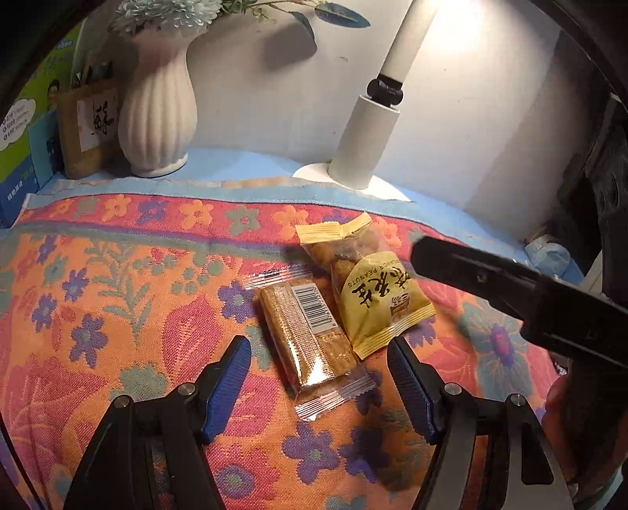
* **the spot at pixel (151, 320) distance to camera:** 11 centimetres
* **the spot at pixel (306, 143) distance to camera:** 28 centimetres
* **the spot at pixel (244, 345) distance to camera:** 11 centimetres
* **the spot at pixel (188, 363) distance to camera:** 11 centimetres
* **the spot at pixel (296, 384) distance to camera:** 11 centimetres
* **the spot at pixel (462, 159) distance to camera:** 30 centimetres
